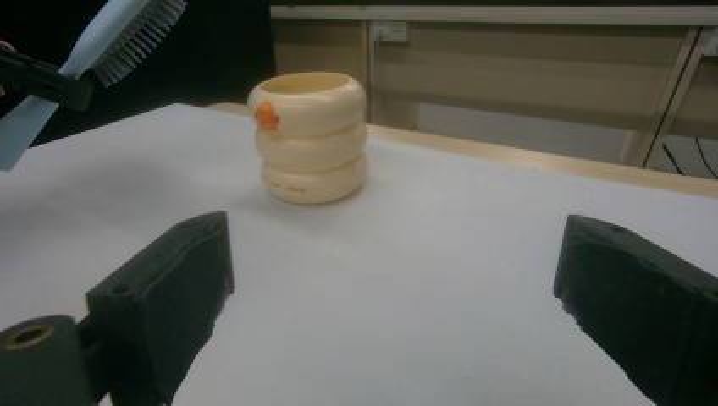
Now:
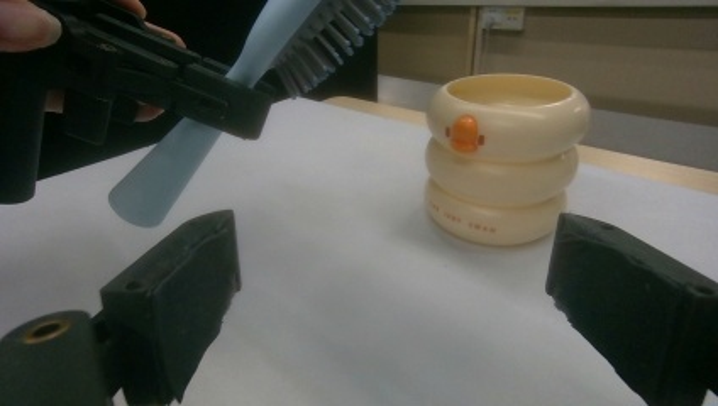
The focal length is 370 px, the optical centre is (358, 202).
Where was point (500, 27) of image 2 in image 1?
[388, 39]
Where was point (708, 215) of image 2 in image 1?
[471, 171]
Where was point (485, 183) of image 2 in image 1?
[290, 154]
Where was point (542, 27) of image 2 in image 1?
[423, 39]
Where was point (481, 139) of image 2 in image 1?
[277, 119]
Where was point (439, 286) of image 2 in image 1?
[261, 236]
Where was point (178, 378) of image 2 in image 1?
on the gripper
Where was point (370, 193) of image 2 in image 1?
[224, 177]
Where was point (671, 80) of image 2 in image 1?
[527, 83]
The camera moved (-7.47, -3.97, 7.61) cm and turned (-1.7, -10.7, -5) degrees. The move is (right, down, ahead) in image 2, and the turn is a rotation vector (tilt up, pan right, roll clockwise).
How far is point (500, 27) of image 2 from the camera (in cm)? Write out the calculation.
Match in image 1: (388, 39)
Lens distortion: small
Corrected for the turn = (388, 39) rotated by (1.7, 10.7, 5) degrees = (476, 26)
Disparity in x = 476 - 500 = -24 px
Pixels from centre = 476 - 358 = 118 px
Depth = (focal length · move right - pixels from centre · move ahead) / disparity = (370 · (-7.47) - 118 · 7.61) / (-24) = (-2763.9 - 897.98) / (-24) = -3661.88 / (-24) = 152.6 cm
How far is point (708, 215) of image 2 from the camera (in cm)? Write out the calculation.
Match in image 1: (471, 171)
Lens distortion: small
Corrected for the turn = (471, 171) rotated by (1.7, 10.7, 5) degrees = (556, 171)
Disparity in x = 556 - 708 = -152 px
Pixels from centre = 556 - 358 = 198 px
Depth = (focal length · move right - pixels from centre · move ahead) / disparity = (370 · (-7.47) - 198 · 7.61) / (-152) = (-2763.9 - 1506.78) / (-152) = -4270.68 / (-152) = 28.1 cm
